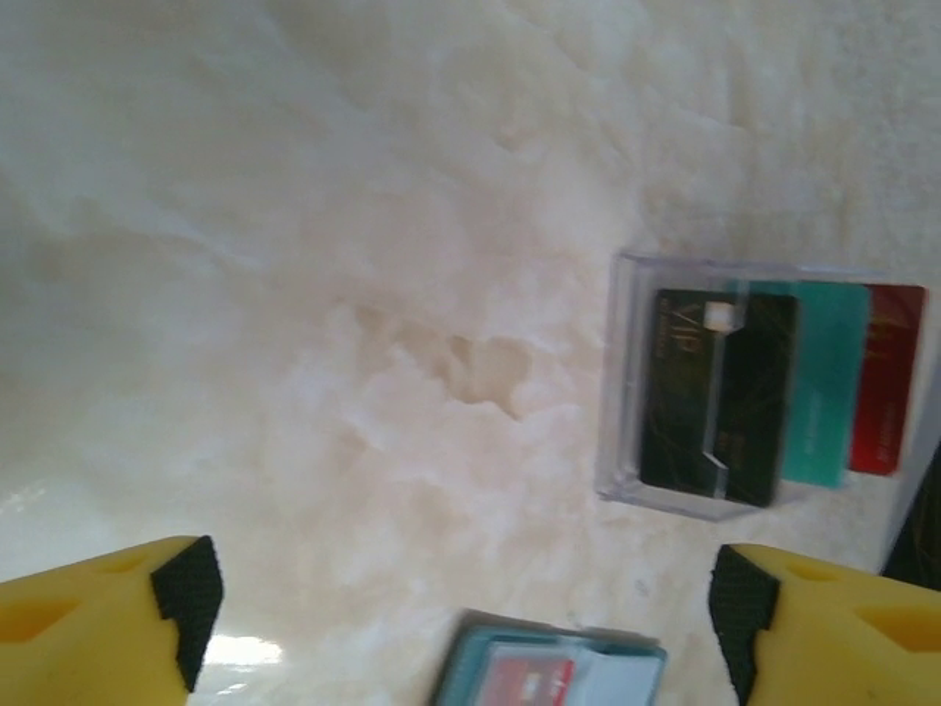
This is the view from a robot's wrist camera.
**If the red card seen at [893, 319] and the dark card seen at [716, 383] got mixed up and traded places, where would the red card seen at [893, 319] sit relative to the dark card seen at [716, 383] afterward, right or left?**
left

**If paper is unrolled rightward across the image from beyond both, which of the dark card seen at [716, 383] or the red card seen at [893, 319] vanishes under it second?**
the red card

